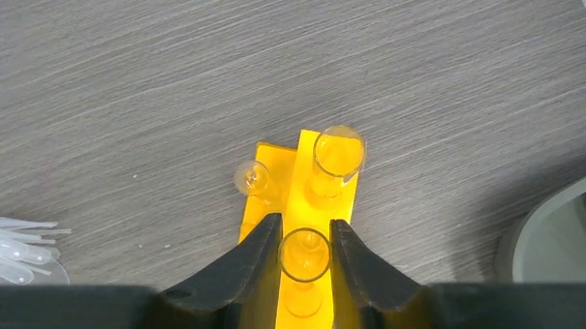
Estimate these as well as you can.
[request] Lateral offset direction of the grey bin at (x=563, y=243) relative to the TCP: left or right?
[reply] The grey bin at (x=563, y=243)? right.
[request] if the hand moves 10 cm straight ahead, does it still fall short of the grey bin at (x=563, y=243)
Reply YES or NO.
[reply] NO
